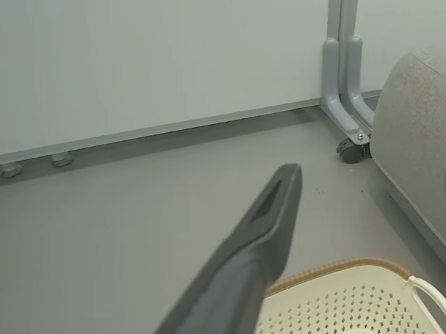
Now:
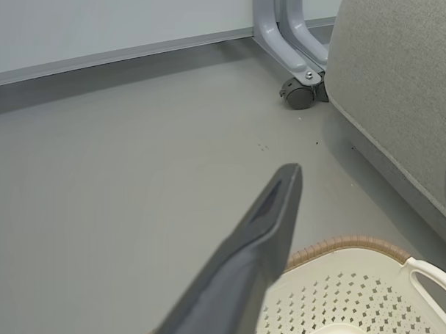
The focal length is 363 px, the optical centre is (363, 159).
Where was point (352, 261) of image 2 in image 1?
[369, 276]
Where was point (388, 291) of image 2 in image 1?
[397, 303]
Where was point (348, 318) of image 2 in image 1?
[369, 327]
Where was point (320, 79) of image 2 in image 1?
[368, 140]
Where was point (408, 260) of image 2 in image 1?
[410, 277]
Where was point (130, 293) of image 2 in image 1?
hidden
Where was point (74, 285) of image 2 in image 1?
[179, 279]
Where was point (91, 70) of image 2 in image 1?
[200, 127]
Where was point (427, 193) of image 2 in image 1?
[438, 234]
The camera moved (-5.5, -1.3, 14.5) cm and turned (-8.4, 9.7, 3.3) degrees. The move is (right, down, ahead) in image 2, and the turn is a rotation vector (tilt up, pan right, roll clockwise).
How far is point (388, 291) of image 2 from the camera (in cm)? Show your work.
Match in image 1: (397, 303)
Lens distortion: small
Corrected for the turn = (397, 303) rotated by (8.4, -9.7, -3.3) degrees = (342, 244)
Parallax in y = 244 - 291 = -47 px
Pixels from centre = 244 - 159 = 85 px
Depth = (focal length · move down - pixels from centre · move ahead) / parallax = (363 · (-1.3) - 85 · 14.5) / (-47) = (-471.9 - 1232.5) / (-47) = -1704.4 / (-47) = 36.3 cm
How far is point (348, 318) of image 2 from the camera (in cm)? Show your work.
Match in image 1: (369, 327)
Lens distortion: small
Corrected for the turn = (369, 327) rotated by (8.4, -9.7, -3.3) degrees = (316, 268)
Parallax in y = 268 - 318 = -50 px
Pixels from centre = 268 - 159 = 109 px
Depth = (focal length · move down - pixels from centre · move ahead) / parallax = (363 · (-1.3) - 109 · 14.5) / (-50) = (-471.9 - 1580.5) / (-50) = -2052.4 / (-50) = 41.0 cm
